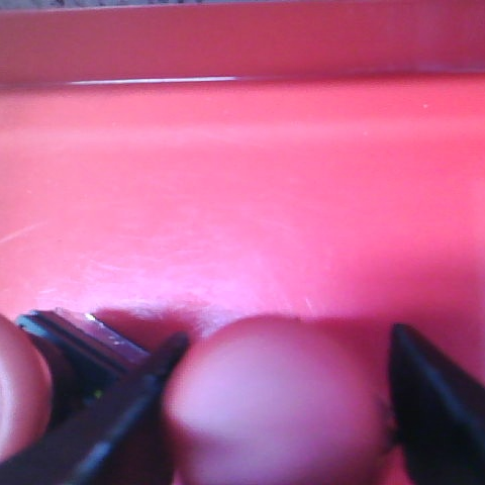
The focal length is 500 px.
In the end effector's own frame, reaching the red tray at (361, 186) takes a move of 0.02 m to the right, 0.03 m up and 0.07 m forward.
